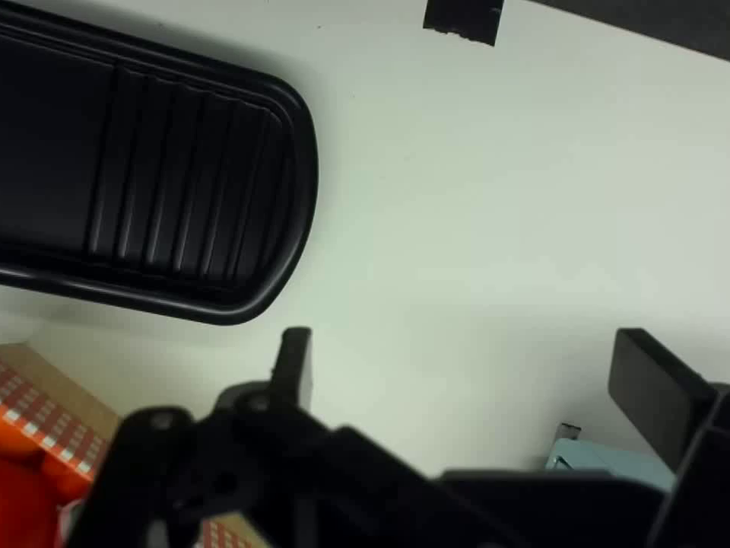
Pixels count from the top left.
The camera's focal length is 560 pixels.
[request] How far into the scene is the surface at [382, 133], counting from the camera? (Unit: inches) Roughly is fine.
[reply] About 14 inches
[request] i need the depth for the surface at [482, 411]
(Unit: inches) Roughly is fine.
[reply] About 17 inches
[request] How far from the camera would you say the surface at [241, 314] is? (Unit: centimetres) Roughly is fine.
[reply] About 35 centimetres
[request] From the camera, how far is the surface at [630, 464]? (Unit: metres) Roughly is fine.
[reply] About 0.41 metres
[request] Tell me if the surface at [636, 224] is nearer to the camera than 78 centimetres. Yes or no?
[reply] Yes
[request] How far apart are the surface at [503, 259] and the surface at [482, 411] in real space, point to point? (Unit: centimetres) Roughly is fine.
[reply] About 12 centimetres
